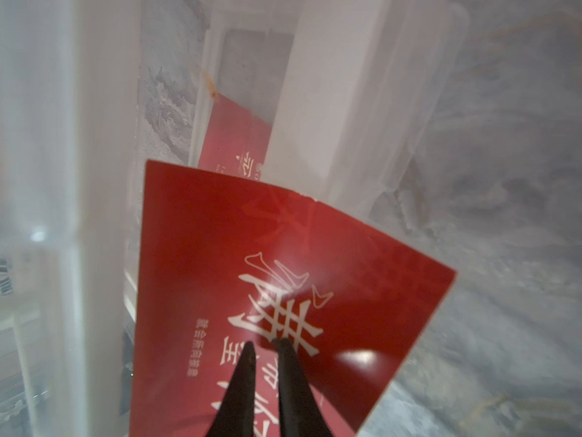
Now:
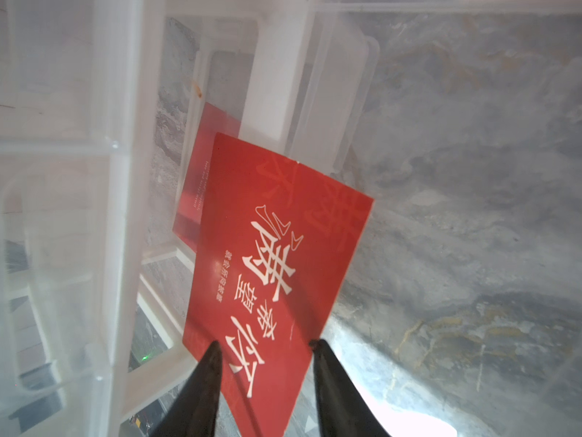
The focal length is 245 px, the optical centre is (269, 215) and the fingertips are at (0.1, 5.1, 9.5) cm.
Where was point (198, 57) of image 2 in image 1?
[209, 38]
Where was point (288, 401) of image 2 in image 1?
out of view
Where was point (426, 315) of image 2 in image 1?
[512, 389]
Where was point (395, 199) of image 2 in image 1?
[476, 234]
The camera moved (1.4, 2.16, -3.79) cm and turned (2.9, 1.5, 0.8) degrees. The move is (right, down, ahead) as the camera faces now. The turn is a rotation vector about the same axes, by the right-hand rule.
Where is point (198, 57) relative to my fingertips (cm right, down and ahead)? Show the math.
Same point in image 1: (209, 38)
Lens distortion: small
Corrected for the turn = (209, 38) rotated by (-2.9, -1.5, -0.8) degrees = (202, 56)
Disparity in x = 202 - 198 = 4 px, too small to triangulate
Depth by eye: about 25.3 cm
Right of the camera: about -7.3 cm
Down from the camera: about -15.2 cm
From the fingertips = (right, down, depth) - fingertips = (-7.3, -15.2, 25.3) - (0.1, 5.1, 9.5) = (-7.4, -20.3, 15.8) cm
Between the fingers? no
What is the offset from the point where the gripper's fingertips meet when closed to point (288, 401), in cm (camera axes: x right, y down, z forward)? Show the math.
Same point in image 1: out of view, so can't triangulate
Depth by eye: about 10.3 cm
Right of the camera: about 0.8 cm
Down from the camera: about 7.3 cm
From the fingertips = (right, down, depth) - fingertips = (0.8, 7.3, 10.3) - (0.1, 5.1, 9.5) = (0.7, 2.2, 0.8) cm
Between the fingers? no
